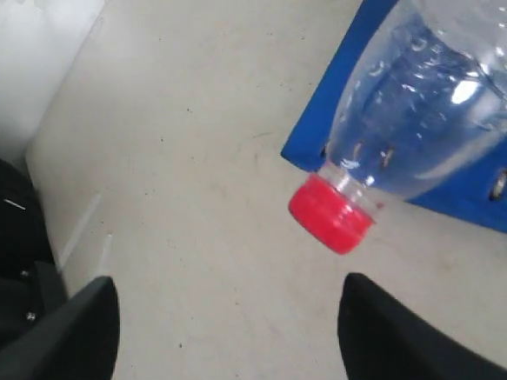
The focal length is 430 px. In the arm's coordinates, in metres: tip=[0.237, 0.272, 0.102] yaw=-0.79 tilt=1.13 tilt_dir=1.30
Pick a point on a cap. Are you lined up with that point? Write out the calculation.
Cap: pixel (330, 213)
Spot straight below the gripper: (411, 361)
Offset right in the image ≈ 0.010 m (measured parallel to the ground, though from here the point appears left of the landing spot)
Offset up in the image ≈ 0.042 m
Image right, in the arm's axes = (cos(yaw), sin(yaw)) = (cos(-0.79), sin(-0.79)) = (0.704, -0.710)
Image up, in the arm's axes = (-sin(yaw), cos(yaw)) = (0.710, 0.704)
Move = offset right * image right + offset up * image up = 0.010 * (0.704, -0.710) + 0.042 * (0.710, 0.704) = (0.037, 0.022) m
Goal = tip + move = (0.237, 0.272) + (0.037, 0.022) = (0.274, 0.294) m
Distance to move = sqrt(0.037^2 + 0.022^2) = 0.043 m
Lined up (within 0.02 m)? 0.043 >= 0.02, so no
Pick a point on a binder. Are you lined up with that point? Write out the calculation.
Binder: pixel (310, 138)
Spot straight below the gripper: (411, 361)
Offset right in the image ≈ -0.023 m
Offset up in the image ≈ 0.124 m
Image right, in the arm's axes = (cos(yaw), sin(yaw)) = (cos(-0.79), sin(-0.79)) = (0.704, -0.710)
Image up, in the arm's axes = (-sin(yaw), cos(yaw)) = (0.710, 0.704)
Move = offset right * image right + offset up * image up = -0.023 * (0.704, -0.710) + 0.124 * (0.710, 0.704) = (0.072, 0.104) m
Goal = tip + move = (0.237, 0.272) + (0.072, 0.104) = (0.309, 0.376) m
Distance to move = sqrt(0.072^2 + 0.104^2) = 0.126 m
Lined up (within 0.02 m)? 0.126 >= 0.02, so no
